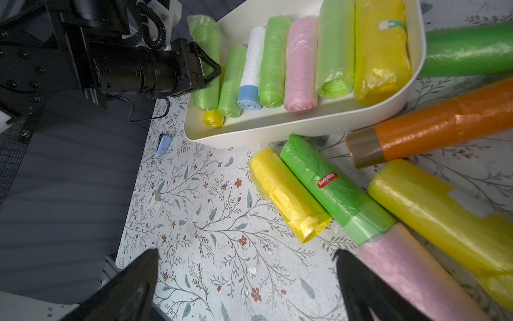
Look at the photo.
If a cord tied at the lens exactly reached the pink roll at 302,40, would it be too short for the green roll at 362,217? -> No
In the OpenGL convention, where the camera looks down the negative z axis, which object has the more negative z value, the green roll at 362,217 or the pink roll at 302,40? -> The pink roll
